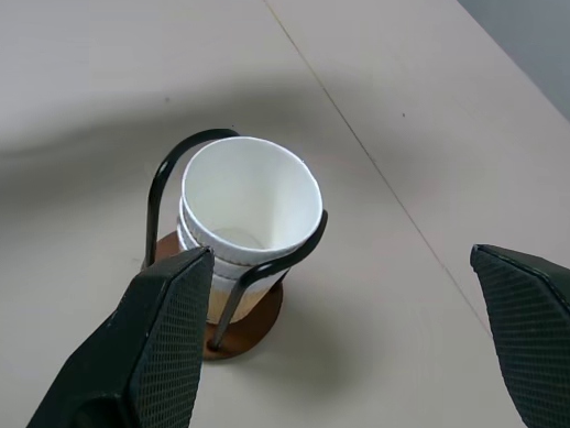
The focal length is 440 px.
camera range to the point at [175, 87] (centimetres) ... 42.2
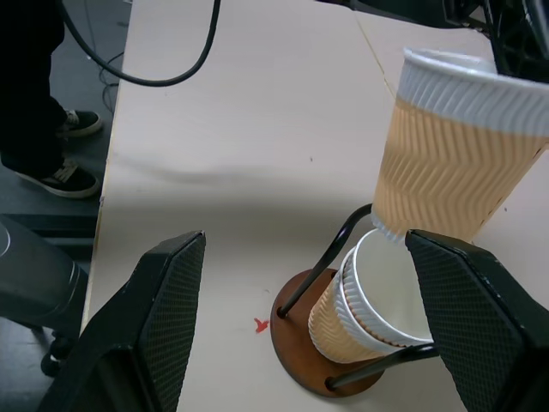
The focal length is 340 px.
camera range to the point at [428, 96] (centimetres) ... 13.1
